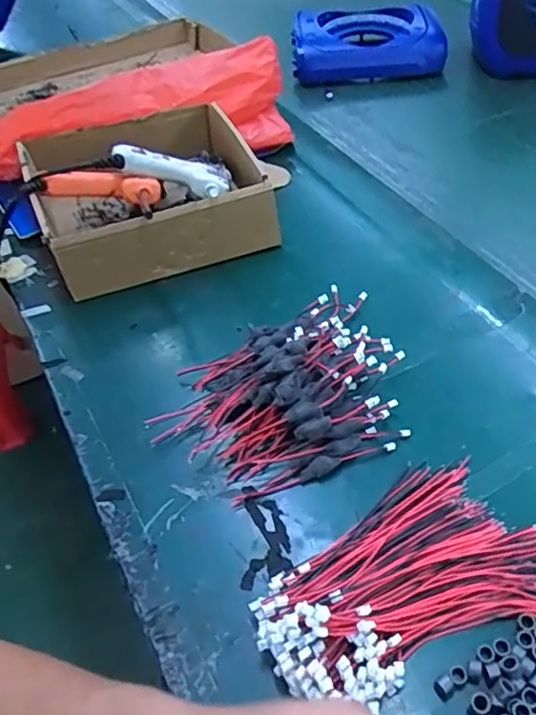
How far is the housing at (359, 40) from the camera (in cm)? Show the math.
Opposite edges: (292, 49), (447, 39)
Physical span ≈ 23.9 cm
Apparent span = √((447 - 292)² + (49 - 39)²) = 155 px
Focal length ≈ 600 px
Distance = focal length · physical span / apparent span = 600 · 23.9 / 155 = 92.5 cm
